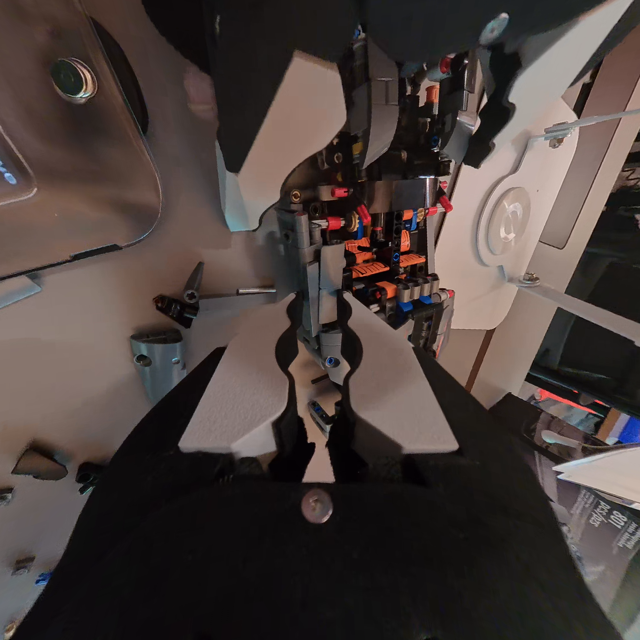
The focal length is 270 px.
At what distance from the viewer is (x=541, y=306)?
1.258 ft

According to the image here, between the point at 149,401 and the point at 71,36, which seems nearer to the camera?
the point at 71,36

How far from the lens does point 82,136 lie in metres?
0.101

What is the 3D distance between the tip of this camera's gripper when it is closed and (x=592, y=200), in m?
0.430

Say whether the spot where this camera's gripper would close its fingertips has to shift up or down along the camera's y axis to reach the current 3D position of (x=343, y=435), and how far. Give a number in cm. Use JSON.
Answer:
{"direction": "down", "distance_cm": 10.5}

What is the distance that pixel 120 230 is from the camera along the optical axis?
119 mm

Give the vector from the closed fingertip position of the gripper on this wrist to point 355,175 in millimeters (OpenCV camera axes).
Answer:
(18, -61, -11)

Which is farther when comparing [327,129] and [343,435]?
[343,435]

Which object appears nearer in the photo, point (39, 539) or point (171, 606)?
point (171, 606)

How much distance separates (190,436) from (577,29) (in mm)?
152

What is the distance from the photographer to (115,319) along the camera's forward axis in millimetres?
140

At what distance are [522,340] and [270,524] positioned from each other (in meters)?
0.460

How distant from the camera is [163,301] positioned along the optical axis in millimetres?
146

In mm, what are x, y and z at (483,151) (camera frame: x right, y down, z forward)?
(84, -86, 137)

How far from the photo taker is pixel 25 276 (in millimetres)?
115

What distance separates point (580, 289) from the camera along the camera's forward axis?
879 millimetres

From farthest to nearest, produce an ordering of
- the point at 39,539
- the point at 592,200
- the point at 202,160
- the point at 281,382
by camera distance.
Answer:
the point at 592,200, the point at 39,539, the point at 202,160, the point at 281,382

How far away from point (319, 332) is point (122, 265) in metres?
0.108

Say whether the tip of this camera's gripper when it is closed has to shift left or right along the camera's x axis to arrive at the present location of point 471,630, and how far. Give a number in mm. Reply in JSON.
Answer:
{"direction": "right", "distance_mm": 20}

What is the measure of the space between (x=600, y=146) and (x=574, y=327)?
79.9 centimetres

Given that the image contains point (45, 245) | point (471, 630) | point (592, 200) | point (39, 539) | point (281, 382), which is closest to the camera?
point (471, 630)

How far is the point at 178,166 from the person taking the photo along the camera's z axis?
0.433ft

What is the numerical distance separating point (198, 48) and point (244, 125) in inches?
1.19

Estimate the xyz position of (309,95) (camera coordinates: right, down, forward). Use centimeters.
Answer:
(-0.3, -5.6, 6.8)

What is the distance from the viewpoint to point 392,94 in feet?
0.381

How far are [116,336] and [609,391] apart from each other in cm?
122.7

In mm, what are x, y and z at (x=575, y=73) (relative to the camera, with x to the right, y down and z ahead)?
(90, -87, 95)
